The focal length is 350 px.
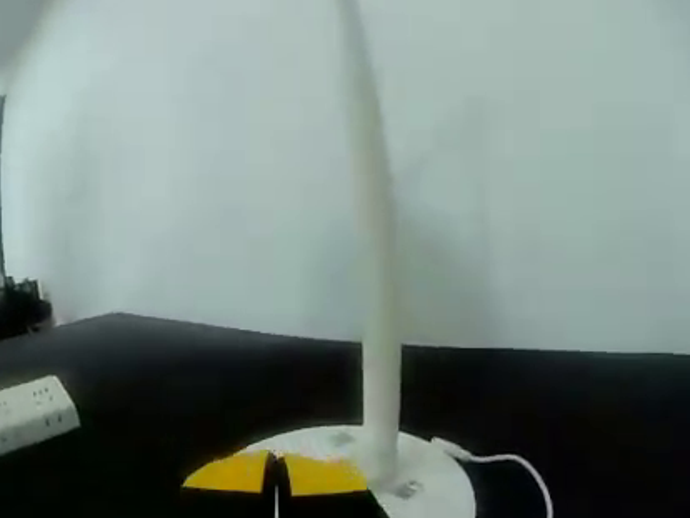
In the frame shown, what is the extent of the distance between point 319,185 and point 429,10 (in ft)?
0.95

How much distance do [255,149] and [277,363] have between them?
322 mm

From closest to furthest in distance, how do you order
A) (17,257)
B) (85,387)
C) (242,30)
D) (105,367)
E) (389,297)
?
(389,297), (85,387), (105,367), (242,30), (17,257)

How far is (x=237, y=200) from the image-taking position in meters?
0.54

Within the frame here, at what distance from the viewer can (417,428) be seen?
232mm

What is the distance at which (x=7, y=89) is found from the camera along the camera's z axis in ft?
4.94

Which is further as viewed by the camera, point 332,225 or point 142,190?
point 142,190

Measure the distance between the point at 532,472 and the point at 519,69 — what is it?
39.2cm

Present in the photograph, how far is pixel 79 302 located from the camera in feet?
2.99

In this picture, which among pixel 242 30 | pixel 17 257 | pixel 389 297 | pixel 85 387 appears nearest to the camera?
pixel 389 297

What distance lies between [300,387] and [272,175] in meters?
0.31

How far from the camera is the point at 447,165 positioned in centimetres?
39.1

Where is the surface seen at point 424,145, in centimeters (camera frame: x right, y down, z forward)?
(9.8, -13.5, 40.0)

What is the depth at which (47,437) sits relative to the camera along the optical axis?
0.18 metres

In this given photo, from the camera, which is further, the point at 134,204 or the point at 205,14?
the point at 134,204

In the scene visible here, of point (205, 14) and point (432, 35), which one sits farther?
point (205, 14)

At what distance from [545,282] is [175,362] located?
1.502 feet

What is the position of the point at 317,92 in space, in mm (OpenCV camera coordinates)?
(-29, -234, 455)

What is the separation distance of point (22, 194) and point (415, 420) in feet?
6.60

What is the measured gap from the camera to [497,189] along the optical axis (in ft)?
1.21

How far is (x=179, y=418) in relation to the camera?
250mm

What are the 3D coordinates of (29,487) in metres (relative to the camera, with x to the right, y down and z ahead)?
(-0.199, 0.148, 0.121)

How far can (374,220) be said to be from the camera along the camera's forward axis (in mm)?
149
